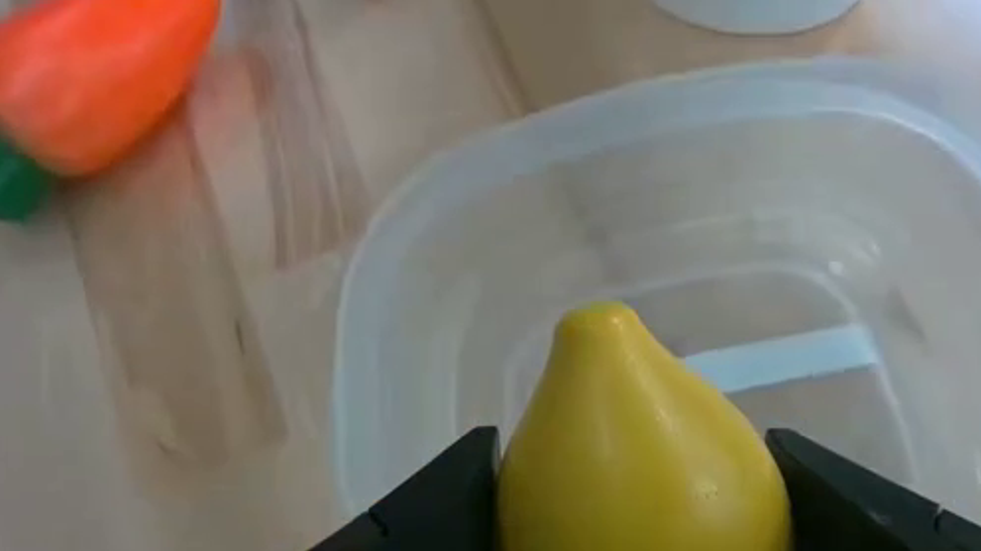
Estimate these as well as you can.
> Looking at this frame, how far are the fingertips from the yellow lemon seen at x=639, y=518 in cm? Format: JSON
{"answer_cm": 3.1}
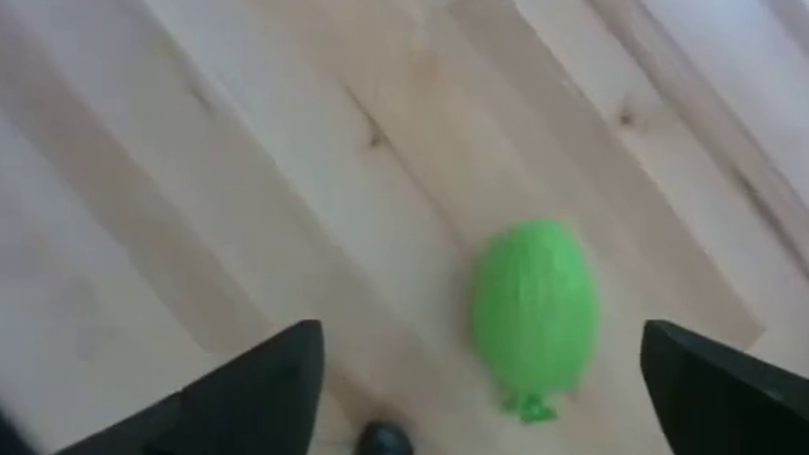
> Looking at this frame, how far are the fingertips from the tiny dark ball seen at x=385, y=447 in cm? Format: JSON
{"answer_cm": 13.0}
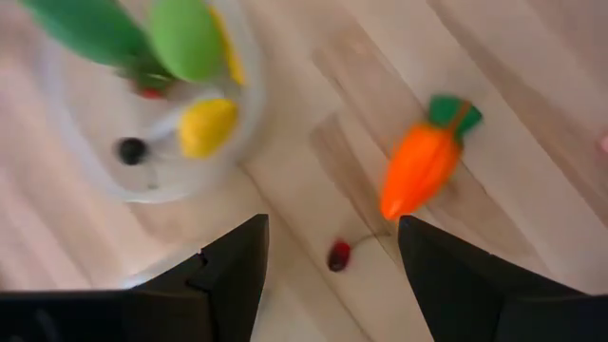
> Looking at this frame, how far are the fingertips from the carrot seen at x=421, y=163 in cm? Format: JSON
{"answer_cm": 12.9}
